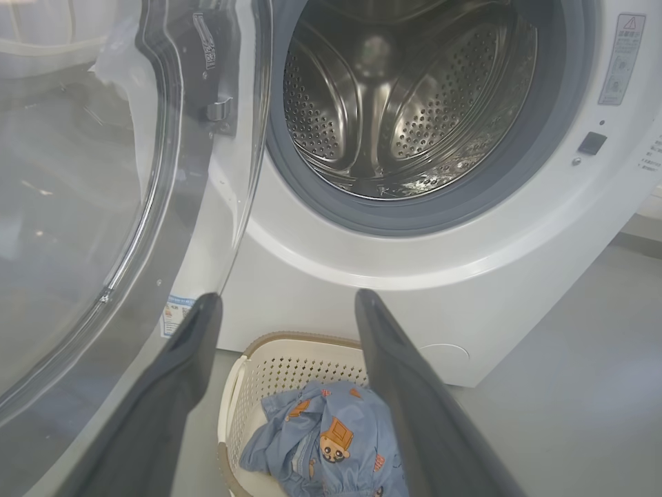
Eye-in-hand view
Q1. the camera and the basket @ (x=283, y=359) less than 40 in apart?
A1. Yes

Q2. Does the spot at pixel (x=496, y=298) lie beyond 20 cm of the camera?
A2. Yes

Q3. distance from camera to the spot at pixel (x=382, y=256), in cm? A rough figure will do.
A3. 46 cm

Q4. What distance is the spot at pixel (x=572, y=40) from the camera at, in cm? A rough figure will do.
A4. 31 cm

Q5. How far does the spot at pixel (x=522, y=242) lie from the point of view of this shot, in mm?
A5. 439 mm

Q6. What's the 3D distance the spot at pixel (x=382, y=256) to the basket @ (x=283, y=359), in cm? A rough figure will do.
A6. 20 cm

